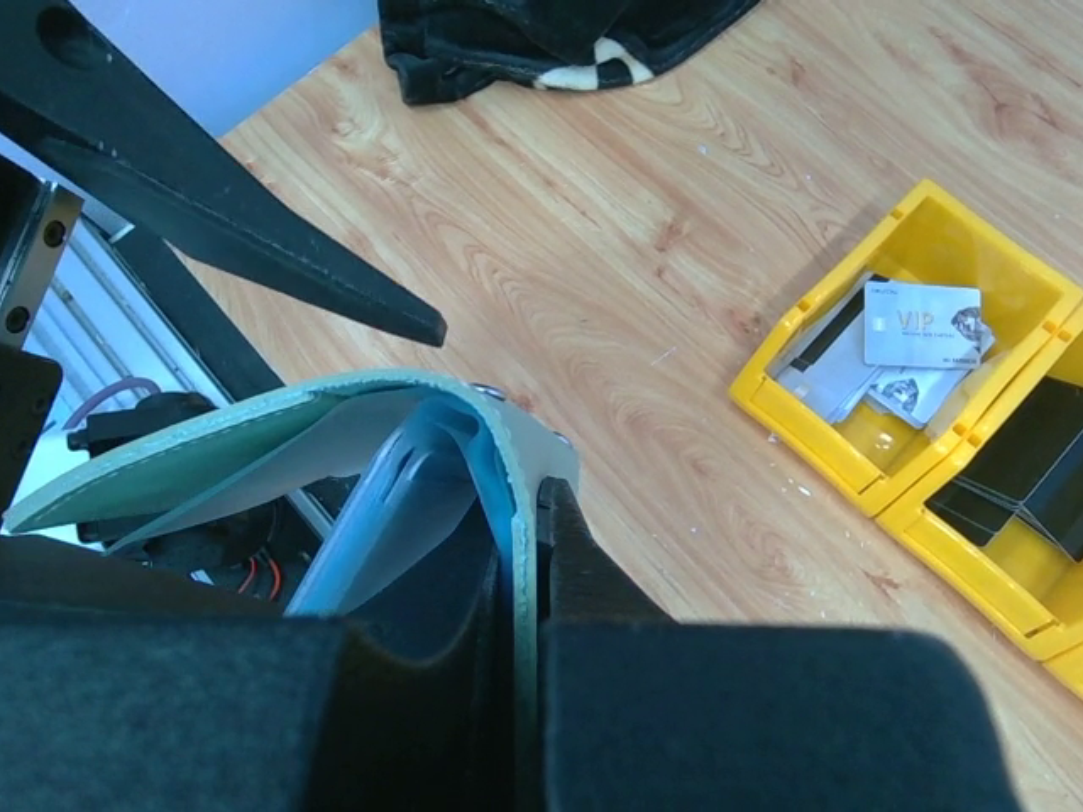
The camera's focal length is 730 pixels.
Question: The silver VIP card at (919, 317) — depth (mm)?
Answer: The silver VIP card at (919, 317) sits 473 mm from the camera.

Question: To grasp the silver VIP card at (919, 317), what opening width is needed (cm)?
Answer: The silver VIP card at (919, 317) is roughly 5.4 cm across.

